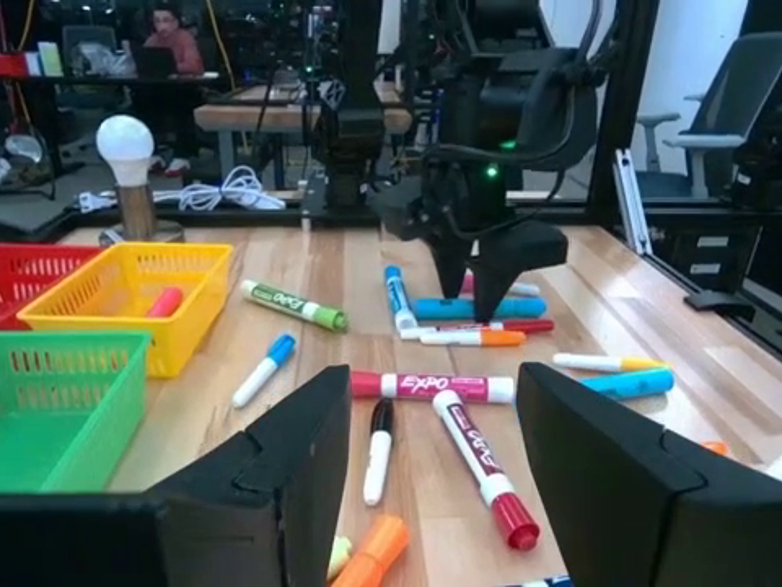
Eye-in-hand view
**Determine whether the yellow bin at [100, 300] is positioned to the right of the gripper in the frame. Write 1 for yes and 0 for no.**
0

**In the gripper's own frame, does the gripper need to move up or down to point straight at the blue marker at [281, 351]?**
down

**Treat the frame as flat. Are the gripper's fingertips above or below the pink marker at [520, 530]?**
above

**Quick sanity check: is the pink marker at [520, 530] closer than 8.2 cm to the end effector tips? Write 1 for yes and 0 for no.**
0

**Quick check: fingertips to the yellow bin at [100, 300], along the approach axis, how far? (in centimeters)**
33.0

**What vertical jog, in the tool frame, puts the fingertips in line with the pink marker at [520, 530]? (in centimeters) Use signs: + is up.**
-14.3

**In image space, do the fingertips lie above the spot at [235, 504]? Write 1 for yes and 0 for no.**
1

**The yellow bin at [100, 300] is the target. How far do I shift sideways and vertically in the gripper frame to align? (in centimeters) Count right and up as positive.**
-26.4, -10.2

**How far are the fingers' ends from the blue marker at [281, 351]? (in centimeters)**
32.0

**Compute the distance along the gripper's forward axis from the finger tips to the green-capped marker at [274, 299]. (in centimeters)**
36.7

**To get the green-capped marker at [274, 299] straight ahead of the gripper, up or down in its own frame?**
down

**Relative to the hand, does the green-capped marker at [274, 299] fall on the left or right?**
left

